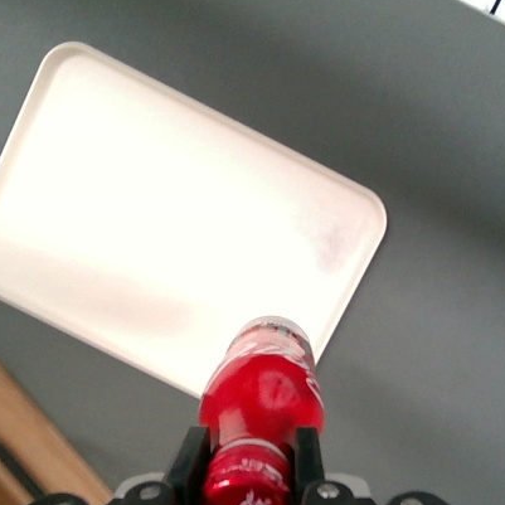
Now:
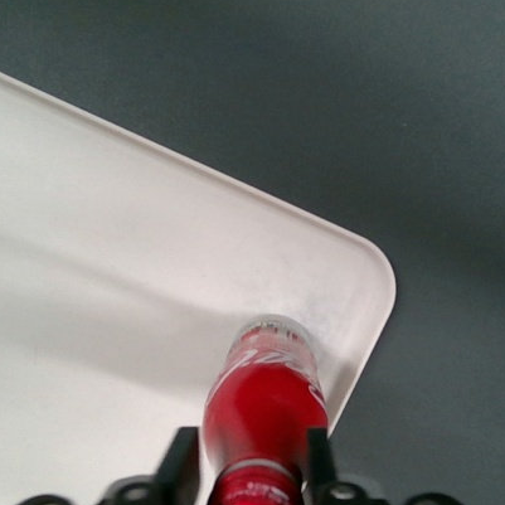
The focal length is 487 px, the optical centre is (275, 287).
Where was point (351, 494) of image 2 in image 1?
on the gripper
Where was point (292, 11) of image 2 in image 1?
[330, 53]
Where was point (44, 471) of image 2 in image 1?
[162, 331]
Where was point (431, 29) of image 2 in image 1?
[413, 66]
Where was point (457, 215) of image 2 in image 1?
[426, 179]
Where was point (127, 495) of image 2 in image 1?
on the gripper
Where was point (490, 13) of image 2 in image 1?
[449, 58]
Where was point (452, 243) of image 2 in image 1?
[423, 196]
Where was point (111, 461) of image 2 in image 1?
[205, 326]
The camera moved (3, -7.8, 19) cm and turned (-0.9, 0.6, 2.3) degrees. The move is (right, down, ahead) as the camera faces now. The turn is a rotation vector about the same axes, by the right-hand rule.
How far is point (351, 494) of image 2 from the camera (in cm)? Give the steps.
Match in image 1: it moves with the camera, so can't triangulate
Estimated depth ≈ 10.5 cm
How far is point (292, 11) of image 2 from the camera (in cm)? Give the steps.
Match in image 1: (330, 53)
Lens distortion: small
With the camera's turn undone = (330, 53) rotated by (0.9, -0.6, -2.3) degrees = (316, 42)
Parallax in y = 42 - 11 = 31 px
Pixels from centre = 42 - 287 = -245 px
Depth = (focal length · move down - pixels from centre · move ahead) / parallax = (487 · (-7.8) - (-245) · 19) / 31 = (-3798.6 - (-4655)) / 31 = 856.4 / 31 = 27.6 cm
